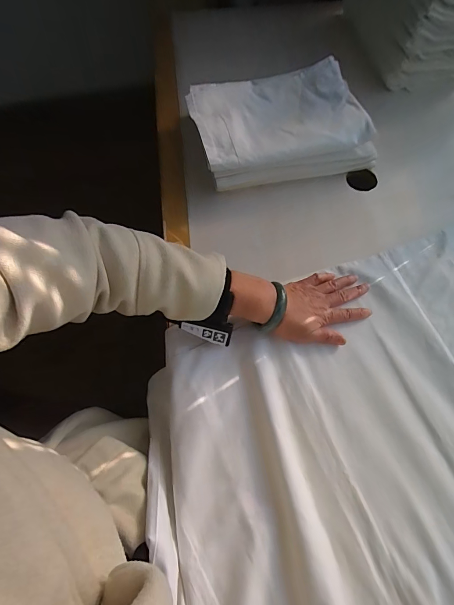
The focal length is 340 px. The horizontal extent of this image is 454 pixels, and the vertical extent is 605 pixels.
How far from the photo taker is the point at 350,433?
0.41m

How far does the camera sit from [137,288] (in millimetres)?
391

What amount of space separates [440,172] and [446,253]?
17.9cm

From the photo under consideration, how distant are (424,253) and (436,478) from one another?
1.106 feet

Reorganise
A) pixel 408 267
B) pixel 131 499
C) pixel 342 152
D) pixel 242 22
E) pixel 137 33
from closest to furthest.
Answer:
1. pixel 131 499
2. pixel 408 267
3. pixel 342 152
4. pixel 242 22
5. pixel 137 33

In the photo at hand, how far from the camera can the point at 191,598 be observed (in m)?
0.34

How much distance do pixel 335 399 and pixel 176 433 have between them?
209 mm

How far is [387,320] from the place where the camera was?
479 millimetres

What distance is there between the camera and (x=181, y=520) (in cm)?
36.7

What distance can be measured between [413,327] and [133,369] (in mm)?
566

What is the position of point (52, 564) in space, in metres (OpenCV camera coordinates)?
(-0.095, 0.147, 0.183)

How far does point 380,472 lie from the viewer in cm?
38.3

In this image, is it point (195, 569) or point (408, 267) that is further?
point (408, 267)

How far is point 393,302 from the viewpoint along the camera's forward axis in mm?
493

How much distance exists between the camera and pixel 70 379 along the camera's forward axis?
747 mm

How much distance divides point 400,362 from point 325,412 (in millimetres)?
127

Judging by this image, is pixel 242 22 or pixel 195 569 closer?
pixel 195 569

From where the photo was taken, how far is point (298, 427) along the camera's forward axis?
1.375 ft

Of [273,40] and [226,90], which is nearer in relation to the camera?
[226,90]

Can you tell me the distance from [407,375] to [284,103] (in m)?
0.50

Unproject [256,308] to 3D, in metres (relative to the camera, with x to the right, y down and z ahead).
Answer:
(0.040, 0.012, 0.427)

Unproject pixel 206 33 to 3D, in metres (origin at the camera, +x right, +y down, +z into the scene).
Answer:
(-0.040, -0.650, 0.942)

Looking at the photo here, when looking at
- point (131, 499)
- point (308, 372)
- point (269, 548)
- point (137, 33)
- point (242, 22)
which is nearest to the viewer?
point (269, 548)
